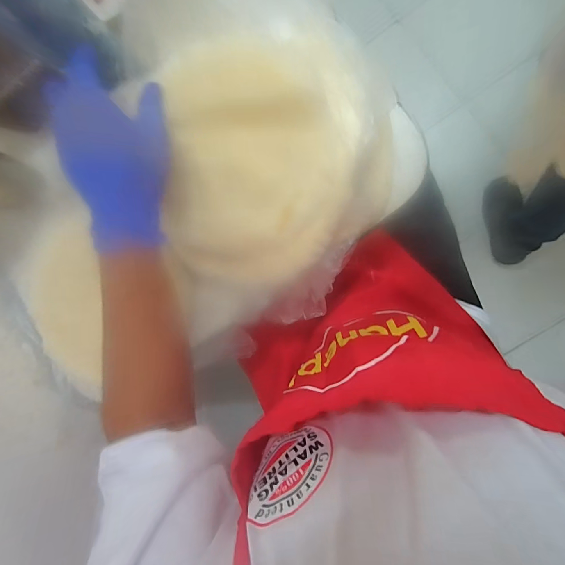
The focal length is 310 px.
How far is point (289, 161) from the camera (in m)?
0.320
